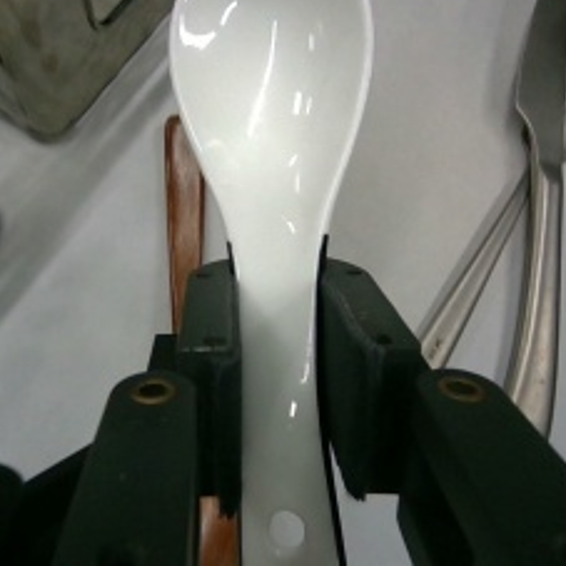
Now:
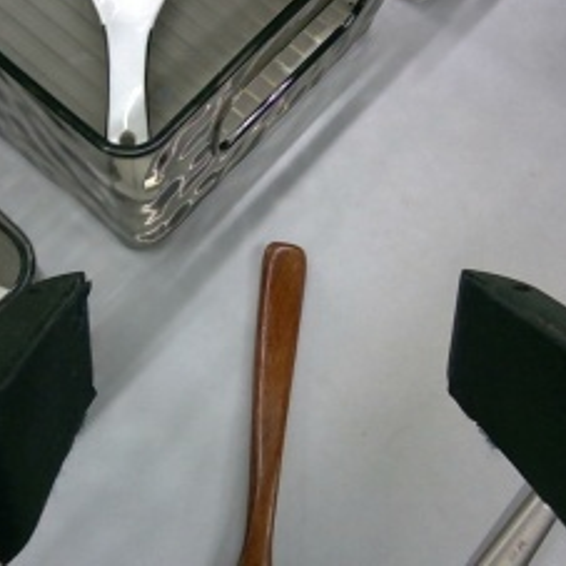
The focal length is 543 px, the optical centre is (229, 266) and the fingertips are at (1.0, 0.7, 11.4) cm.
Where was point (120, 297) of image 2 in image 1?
[36, 187]
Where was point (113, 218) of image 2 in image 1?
[21, 111]
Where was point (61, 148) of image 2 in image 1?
out of view
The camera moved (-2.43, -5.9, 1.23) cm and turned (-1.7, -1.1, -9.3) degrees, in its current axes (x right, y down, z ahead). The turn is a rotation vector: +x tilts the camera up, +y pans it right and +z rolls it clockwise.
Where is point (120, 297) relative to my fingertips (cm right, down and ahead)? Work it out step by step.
Match in image 1: (36, 187)
Lens distortion: small
Without the rotation = (36, 187) rotated by (1.7, 1.1, 9.3) degrees = (63, 142)
Parallax in y = 142 − 297 = -155 px
Pixels from centre = 142 − 266 = -124 px
Depth = (focal length × move down − pixels from centre × move ahead) ÷ parallax = (543 × (-5.9) − (-124) × 1.23) ÷ (-155) = (-3203.7 − (-152.52)) ÷ (-155) = -3051.18 ÷ (-155) = 19.7 cm
Right of the camera = (x − centre x) × depth ÷ focal length = (120 − 229) × 19.7 ÷ 543 = -4.0 cm
Down from the camera = (y − centre y) × depth ÷ focal length = (297 − 266) × 19.7 ÷ 543 = 1.1 cm
From the fingertips = (right, down, depth) − fingertips = (-4.0, 1.1, 19.7) − (1.0, 0.7, 11.4) = (-5.0, 0.4, 8.3) cm
Would closing now pinch that exact spot? no
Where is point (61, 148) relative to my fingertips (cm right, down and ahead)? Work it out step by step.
Match in image 1: out of view, so can't triangulate
Estimated depth ≈ 15.6 cm
Right of the camera = (x − centre x) × depth ÷ focal length = (61 − 229) × 15.6 ÷ 543 = -4.8 cm
Down from the camera = (y − centre y) × depth ÷ focal length = (148 − 266) × 15.6 ÷ 543 = -3.4 cm
From the fingertips = (right, down, depth) − fingertips = (-4.8, -3.4, 15.6) − (1.0, 0.7, 11.4) = (-5.8, -4.1, 4.2) cm
Would closing now pinch that exact spot? no
